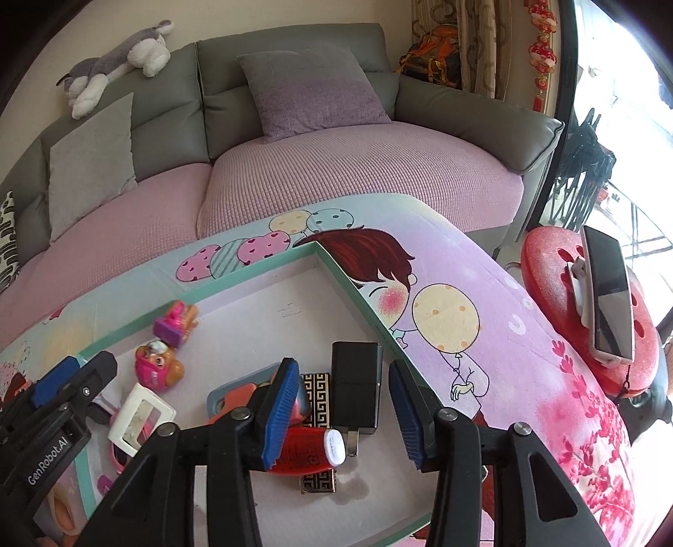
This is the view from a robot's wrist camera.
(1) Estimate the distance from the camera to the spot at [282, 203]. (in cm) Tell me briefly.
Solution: Approximately 38.4 cm.
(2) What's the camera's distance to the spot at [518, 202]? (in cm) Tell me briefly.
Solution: The depth is 57.6 cm.
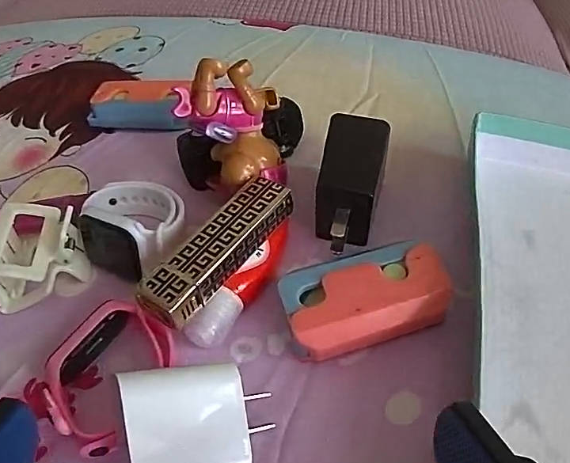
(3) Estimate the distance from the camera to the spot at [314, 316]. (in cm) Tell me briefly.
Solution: Approximately 18.7 cm.
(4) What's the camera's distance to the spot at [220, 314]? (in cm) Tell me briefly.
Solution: The depth is 19.6 cm.
